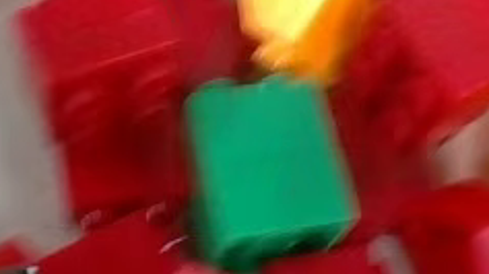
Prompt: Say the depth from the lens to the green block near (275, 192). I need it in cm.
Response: Roughly 17.6 cm

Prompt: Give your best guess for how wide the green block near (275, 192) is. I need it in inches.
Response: Roughly 1.3 in

